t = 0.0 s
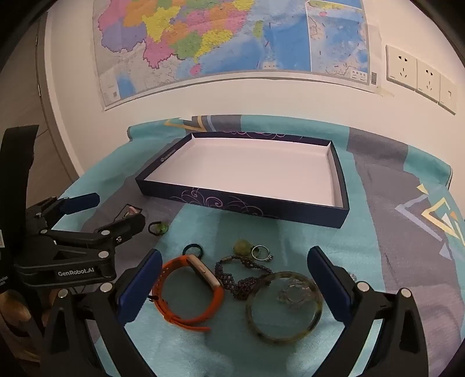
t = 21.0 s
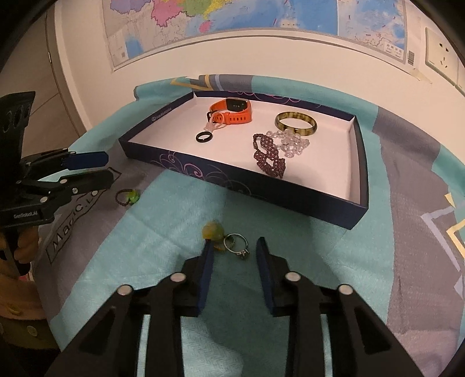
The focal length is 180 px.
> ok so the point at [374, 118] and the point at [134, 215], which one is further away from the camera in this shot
The point at [374, 118] is more distant.
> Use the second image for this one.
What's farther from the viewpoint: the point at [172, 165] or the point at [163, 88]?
The point at [163, 88] is deeper.
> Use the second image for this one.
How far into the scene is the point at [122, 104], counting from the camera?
58.6 cm from the camera.
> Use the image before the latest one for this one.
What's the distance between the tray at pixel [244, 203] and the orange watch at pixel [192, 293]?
Around 11.1 cm.
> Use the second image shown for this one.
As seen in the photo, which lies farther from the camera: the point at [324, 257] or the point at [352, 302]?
My answer is the point at [324, 257].
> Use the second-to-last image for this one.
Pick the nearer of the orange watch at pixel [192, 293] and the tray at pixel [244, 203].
The orange watch, by the look of it.
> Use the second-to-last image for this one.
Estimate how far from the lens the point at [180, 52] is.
About 32.8 cm from the camera.
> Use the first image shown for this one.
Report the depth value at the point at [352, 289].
I'd say 6.2 cm.
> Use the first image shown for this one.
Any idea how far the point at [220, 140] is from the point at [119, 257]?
About 29.0 cm.
